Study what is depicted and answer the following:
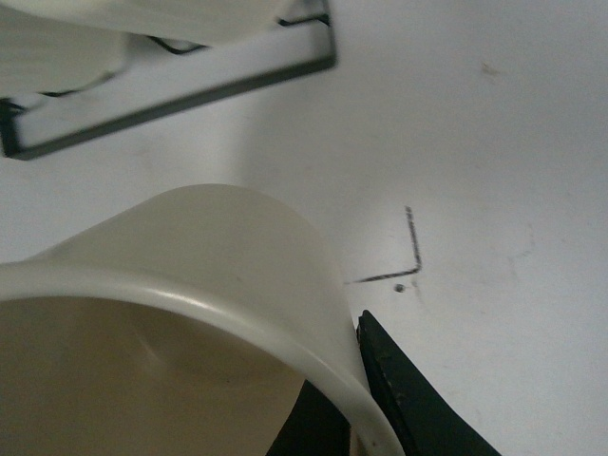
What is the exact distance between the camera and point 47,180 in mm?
242

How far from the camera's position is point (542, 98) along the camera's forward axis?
182mm

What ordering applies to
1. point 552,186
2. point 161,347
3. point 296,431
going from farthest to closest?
point 552,186 > point 161,347 > point 296,431

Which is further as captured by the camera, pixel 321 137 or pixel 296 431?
pixel 321 137

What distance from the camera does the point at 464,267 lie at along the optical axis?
0.193 m

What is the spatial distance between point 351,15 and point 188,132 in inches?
4.34

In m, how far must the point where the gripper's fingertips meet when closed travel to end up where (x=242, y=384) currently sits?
0.065

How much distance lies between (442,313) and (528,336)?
43 millimetres

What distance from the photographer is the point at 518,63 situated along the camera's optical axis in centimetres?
18.4

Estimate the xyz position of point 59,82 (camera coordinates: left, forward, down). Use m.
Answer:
(0.095, 0.145, -0.058)

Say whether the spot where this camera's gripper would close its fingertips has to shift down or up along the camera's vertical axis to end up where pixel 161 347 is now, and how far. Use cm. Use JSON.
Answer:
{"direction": "down", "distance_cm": 2.1}

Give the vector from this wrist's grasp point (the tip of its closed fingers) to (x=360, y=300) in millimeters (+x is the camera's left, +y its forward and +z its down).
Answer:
(-22, 104, 14)

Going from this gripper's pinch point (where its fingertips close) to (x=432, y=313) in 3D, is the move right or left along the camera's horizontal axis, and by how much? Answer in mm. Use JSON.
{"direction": "right", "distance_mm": 59}

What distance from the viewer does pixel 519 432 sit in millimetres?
191

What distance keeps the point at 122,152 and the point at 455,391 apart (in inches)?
9.21

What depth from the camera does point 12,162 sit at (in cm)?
24.7

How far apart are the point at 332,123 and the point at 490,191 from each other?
0.088 metres

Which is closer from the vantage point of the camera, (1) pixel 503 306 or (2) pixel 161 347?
(2) pixel 161 347

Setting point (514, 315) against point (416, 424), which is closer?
point (416, 424)

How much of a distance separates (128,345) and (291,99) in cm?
14.6

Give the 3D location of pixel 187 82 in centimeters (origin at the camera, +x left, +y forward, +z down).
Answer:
(6.6, 21.3, -8.5)

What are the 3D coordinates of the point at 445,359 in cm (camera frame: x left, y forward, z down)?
(-7.4, 19.7, 6.6)

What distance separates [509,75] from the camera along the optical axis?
18.5 cm

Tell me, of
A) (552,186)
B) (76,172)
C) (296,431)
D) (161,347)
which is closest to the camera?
(296,431)

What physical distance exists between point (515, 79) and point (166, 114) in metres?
0.189

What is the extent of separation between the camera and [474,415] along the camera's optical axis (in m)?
0.195

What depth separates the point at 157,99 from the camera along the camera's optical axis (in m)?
0.218
